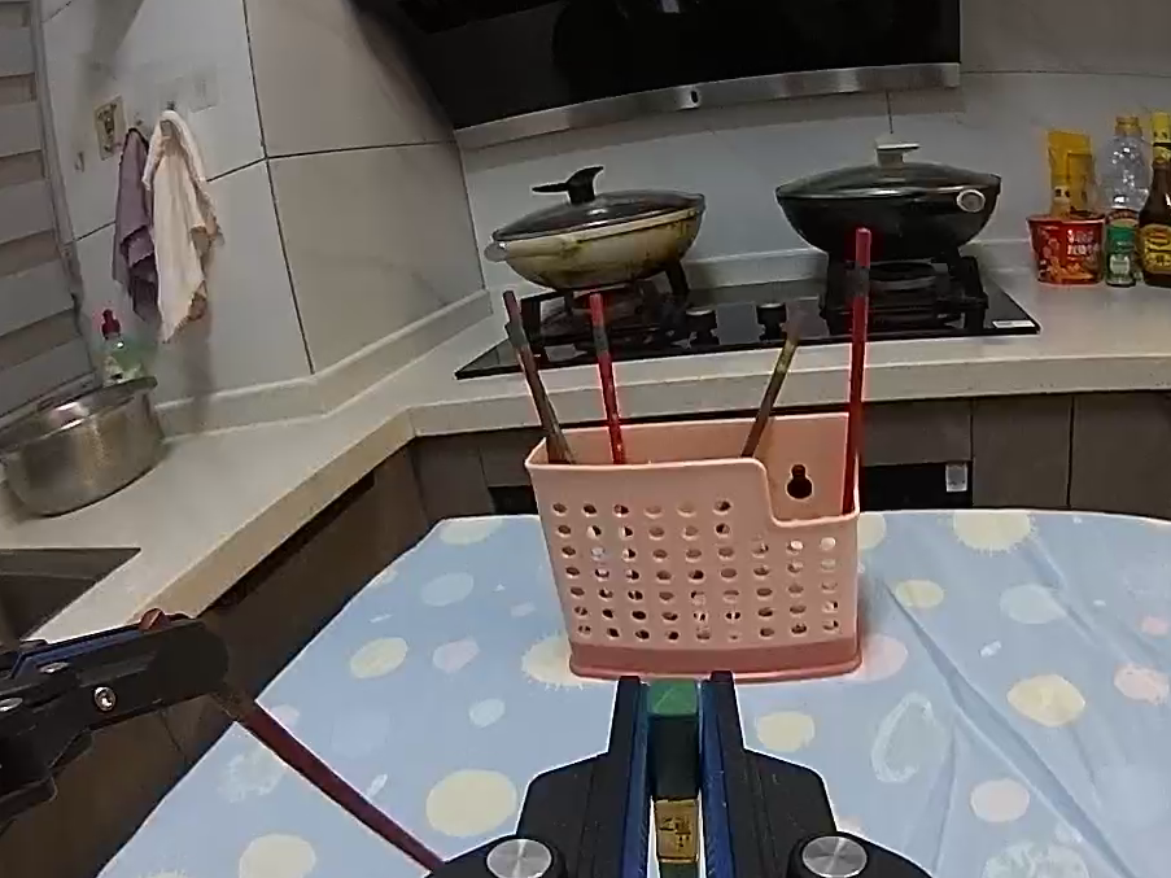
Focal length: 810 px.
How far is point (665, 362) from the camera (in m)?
0.976
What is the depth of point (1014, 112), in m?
1.189
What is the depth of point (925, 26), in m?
1.069
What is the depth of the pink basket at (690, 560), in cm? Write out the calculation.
Actual span: about 18.1 cm
Edge pixels: (550, 559), (856, 543)
Span in the image = sqrt((856 - 550)^2 + (559 - 543)^2) = 306 px
Depth = focal length * actual span / span in the image = 810 * 18.1 / 306 = 47.9 cm
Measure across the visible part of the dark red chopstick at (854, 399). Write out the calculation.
Actual span: about 16.4 cm
Edge pixels: (848, 513), (864, 225)
Span in the image = sqrt((864 - 848)^2 + (513 - 225)^2) = 288 px
